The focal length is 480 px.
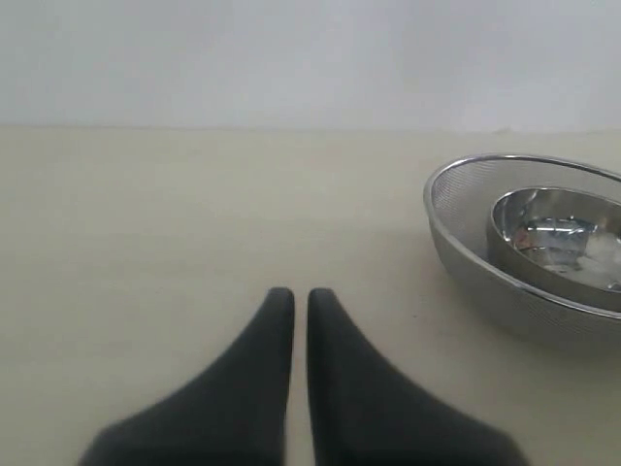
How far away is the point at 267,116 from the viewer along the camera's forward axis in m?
0.672

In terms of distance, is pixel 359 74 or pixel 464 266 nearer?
pixel 464 266

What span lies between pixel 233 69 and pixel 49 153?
0.814ft

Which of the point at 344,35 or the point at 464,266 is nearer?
the point at 464,266

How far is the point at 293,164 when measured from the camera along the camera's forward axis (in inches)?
23.03

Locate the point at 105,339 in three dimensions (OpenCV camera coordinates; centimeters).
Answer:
(-14.0, 8.8, 33.2)

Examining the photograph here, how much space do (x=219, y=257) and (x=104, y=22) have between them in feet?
1.190

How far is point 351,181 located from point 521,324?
0.922 feet

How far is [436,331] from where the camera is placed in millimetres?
352

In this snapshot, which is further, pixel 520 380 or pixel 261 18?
pixel 261 18

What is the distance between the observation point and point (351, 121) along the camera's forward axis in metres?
0.683

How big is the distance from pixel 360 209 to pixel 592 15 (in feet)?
1.371

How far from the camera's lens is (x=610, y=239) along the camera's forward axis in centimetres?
39.4

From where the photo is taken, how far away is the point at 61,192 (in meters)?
0.501

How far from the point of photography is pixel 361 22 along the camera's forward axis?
605mm

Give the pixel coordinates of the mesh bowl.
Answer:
(466, 244)

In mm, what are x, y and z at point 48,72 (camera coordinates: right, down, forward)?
(-334, -178, 618)

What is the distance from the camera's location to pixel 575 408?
30.1 centimetres
